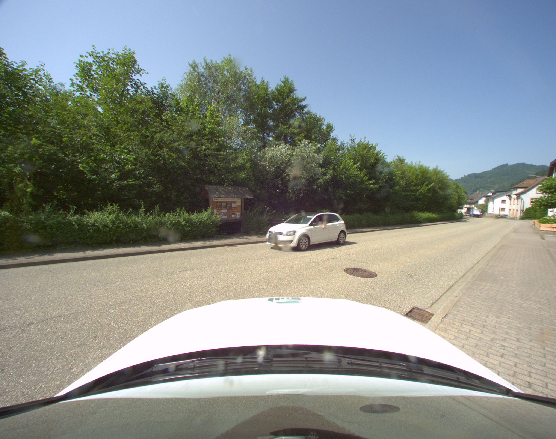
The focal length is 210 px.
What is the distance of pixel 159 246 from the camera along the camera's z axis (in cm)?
781

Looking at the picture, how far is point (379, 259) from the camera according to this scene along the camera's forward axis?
22.3 ft

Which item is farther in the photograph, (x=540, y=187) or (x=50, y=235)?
(x=540, y=187)

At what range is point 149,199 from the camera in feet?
32.0

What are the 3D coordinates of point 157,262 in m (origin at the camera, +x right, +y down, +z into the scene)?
(-3.47, 1.20, 5.78)

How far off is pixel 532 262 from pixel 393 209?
24862 millimetres

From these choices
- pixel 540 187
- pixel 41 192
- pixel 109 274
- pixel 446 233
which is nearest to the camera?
pixel 109 274

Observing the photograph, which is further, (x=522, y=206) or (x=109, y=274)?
(x=522, y=206)

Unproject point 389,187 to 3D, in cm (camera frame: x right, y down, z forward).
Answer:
(1130, -317, 2196)

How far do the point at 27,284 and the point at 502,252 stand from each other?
14261 millimetres

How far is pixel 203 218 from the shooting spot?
31.5 feet

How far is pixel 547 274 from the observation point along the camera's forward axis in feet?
17.2

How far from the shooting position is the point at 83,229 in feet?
22.9

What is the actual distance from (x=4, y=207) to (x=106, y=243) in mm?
3357

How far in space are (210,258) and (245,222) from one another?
543 centimetres

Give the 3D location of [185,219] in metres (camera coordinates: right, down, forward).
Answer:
(-4.15, 0.07, 8.99)

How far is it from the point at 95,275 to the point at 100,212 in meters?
6.17

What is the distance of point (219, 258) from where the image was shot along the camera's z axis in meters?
6.01

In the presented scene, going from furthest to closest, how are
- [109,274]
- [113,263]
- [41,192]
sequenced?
[41,192] > [113,263] > [109,274]

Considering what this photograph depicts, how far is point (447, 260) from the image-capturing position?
702 centimetres

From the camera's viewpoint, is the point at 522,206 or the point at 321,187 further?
the point at 522,206

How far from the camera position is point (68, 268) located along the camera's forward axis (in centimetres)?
504

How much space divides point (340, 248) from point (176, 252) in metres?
5.96
